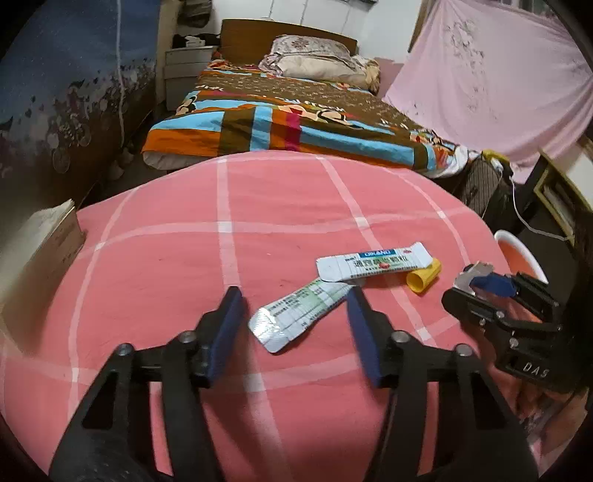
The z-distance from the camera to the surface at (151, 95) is 1.093 meters.
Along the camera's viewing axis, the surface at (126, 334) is 0.088 meters out.
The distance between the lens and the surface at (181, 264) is 0.125 meters.
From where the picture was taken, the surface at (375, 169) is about 0.254 meters away.
